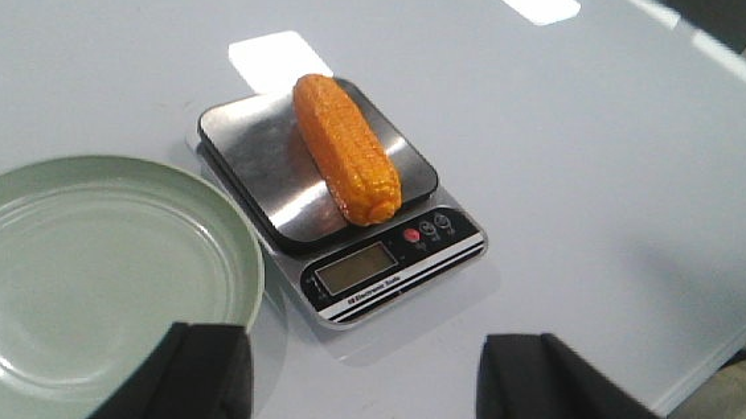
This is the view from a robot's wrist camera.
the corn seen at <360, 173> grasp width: 4 centimeters
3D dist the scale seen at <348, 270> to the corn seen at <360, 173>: 6 centimeters
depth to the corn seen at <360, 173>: 41 centimeters
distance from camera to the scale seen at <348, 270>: 42 centimeters
